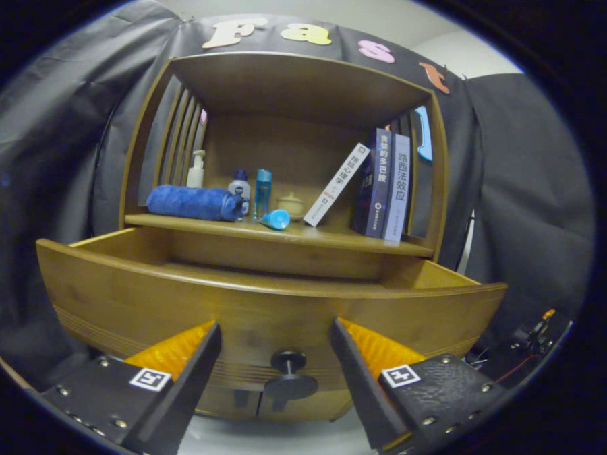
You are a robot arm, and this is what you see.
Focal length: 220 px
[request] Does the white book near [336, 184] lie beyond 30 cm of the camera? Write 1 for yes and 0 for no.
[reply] 1
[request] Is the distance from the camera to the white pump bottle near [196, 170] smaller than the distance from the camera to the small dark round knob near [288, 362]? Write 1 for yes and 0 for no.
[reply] 0
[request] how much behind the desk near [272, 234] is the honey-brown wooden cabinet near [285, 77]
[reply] approx. 7.3 cm
